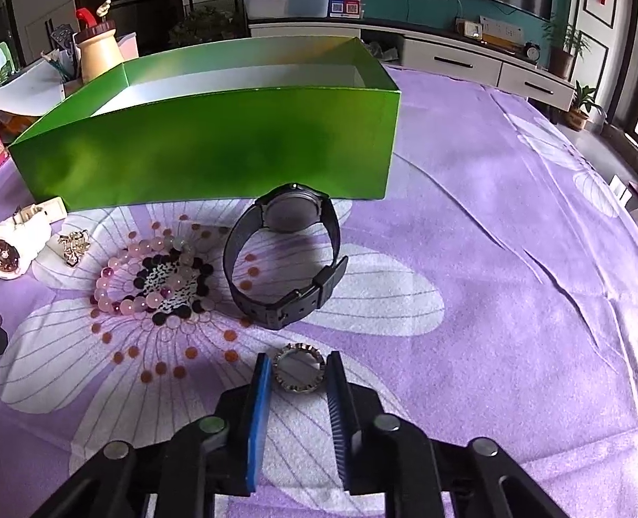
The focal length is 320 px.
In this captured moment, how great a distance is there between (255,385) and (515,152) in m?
0.32

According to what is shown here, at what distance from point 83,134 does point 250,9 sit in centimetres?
176.9

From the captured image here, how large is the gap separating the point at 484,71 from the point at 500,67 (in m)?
0.12

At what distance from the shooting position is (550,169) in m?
0.26

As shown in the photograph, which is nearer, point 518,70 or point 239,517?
point 239,517

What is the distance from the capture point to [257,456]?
0.234ft

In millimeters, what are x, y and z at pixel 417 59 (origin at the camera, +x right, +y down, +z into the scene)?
(560, -1119, 1493)

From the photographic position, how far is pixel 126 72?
0.29 meters

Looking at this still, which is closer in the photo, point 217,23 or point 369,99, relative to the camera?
point 369,99

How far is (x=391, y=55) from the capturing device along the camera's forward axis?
1554mm

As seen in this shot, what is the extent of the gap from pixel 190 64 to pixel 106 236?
0.23 m

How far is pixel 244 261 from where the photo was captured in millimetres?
166

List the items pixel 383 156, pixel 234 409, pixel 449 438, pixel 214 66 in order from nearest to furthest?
pixel 234 409 → pixel 449 438 → pixel 383 156 → pixel 214 66

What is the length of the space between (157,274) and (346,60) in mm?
289

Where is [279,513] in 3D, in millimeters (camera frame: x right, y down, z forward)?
(-13, 89, 87)

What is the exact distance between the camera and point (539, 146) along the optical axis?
29.5 cm

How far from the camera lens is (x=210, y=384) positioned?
12.0 cm

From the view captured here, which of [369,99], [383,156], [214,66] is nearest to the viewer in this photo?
[369,99]

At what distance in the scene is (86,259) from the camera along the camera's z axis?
0.17 m

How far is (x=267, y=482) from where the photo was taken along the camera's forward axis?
0.10m

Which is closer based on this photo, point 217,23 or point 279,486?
point 279,486

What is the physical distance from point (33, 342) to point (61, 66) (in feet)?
1.63

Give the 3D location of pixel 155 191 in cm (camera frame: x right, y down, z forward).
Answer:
(-10.7, -4.6, 19.2)
